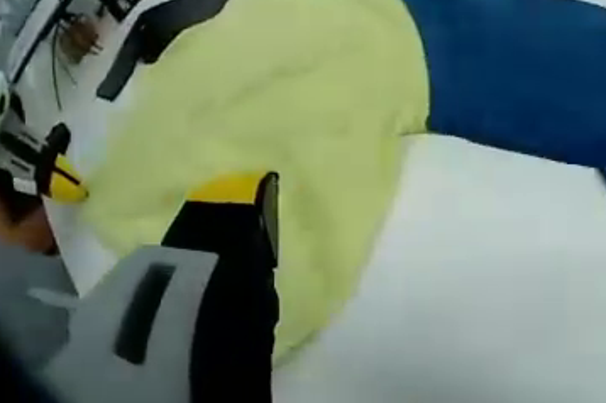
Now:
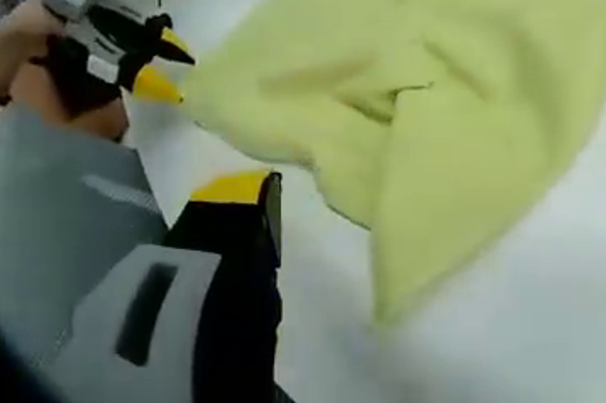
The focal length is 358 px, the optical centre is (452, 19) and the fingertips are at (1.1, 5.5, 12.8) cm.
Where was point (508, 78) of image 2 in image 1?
[296, 203]
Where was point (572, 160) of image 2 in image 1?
[342, 306]
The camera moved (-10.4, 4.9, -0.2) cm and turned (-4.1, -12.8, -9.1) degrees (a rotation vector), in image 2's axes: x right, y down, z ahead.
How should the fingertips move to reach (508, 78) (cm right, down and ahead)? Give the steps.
Match in image 1: (296, 203)
Lens distortion: too large to triangulate
Depth ≈ 21.2 cm
Right of the camera = (x - centre x) * depth / focal length = (508 - 452) * 21.2 / 358 = 3.3 cm
Down from the camera = (y - centre y) * depth / focal length = (78 - 19) * 21.2 / 358 = 3.5 cm
From the fingertips = (right, down, depth) - fingertips = (3.3, 3.5, 21.2) - (1.1, 5.5, 12.8) = (2.2, -2.0, 8.4) cm
Between the fingers? no
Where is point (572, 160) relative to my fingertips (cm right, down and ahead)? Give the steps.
Match in image 1: (342, 306)
Lens distortion: too large to triangulate
Depth ≈ 16.6 cm
Right of the camera ≈ 6.2 cm
Down from the camera ≈ 7.2 cm
From the fingertips = (right, down, depth) - fingertips = (6.2, 7.2, 16.6) - (1.1, 5.5, 12.8) = (5.1, 1.7, 3.8) cm
Between the fingers? no
